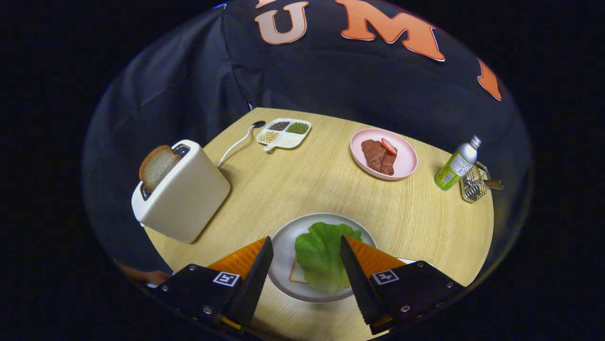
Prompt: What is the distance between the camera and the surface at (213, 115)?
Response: approx. 762 millimetres

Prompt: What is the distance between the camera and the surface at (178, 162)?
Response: approx. 215 millimetres

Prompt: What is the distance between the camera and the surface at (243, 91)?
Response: approx. 765 millimetres

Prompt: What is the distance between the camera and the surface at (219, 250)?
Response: approx. 261 millimetres

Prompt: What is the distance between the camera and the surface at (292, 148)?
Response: approx. 455 millimetres

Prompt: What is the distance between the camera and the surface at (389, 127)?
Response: approx. 564 millimetres

